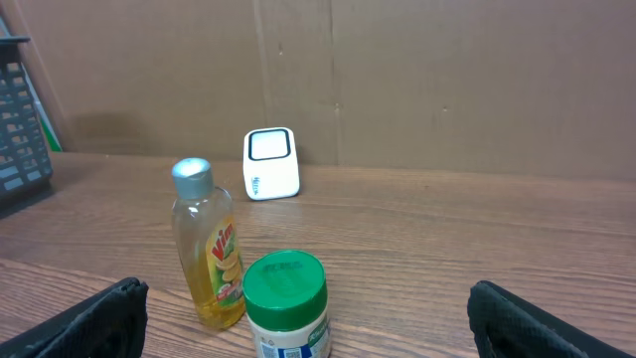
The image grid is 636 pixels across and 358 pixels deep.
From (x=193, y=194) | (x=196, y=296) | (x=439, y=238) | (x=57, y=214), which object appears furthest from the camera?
(x=57, y=214)

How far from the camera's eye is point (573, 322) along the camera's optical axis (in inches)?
11.34

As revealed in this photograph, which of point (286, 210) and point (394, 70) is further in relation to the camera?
point (394, 70)

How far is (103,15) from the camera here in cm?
69.3

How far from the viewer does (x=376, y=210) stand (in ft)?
1.60

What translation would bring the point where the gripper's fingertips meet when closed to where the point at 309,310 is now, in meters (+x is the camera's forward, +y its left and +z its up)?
(0.138, 0.004, -0.062)

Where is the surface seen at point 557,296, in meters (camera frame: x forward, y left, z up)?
(0.315, -0.241, -0.118)

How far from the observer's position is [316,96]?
61.4 centimetres

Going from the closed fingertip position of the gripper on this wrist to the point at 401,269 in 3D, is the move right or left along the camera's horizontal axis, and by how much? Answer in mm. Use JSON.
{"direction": "right", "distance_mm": 100}

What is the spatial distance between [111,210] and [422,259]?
0.51 m

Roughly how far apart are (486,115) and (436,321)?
376 mm

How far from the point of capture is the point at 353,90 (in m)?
0.59

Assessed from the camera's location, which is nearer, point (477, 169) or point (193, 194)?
point (193, 194)

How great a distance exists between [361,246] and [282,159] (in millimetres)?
203

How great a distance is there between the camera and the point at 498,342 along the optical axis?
81 millimetres

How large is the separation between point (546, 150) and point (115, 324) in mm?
629

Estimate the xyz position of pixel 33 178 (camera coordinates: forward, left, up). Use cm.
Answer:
(58.0, 51.3, -0.2)

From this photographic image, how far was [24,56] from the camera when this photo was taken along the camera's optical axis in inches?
32.49

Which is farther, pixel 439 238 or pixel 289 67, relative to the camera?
pixel 289 67

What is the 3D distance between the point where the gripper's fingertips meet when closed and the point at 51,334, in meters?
0.06

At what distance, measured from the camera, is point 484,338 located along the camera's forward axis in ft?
0.28

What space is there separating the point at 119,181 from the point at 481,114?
0.71m

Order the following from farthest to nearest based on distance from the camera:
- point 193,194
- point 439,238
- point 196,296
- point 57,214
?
point 57,214 → point 439,238 → point 196,296 → point 193,194

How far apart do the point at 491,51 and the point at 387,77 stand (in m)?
0.16

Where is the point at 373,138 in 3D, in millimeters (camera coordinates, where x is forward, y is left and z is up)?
(613, -111, 73)

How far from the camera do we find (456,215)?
0.46 m

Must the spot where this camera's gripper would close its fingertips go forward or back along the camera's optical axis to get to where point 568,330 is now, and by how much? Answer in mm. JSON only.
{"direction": "back", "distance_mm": 30}
